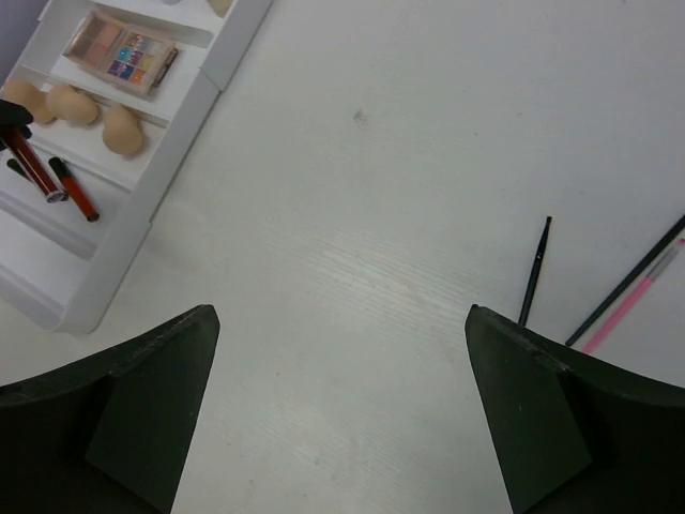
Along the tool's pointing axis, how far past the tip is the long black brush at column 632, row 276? approx. 0.105 m
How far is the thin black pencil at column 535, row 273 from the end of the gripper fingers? approx. 0.226 m
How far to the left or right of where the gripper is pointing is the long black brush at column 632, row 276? 0.210 m right
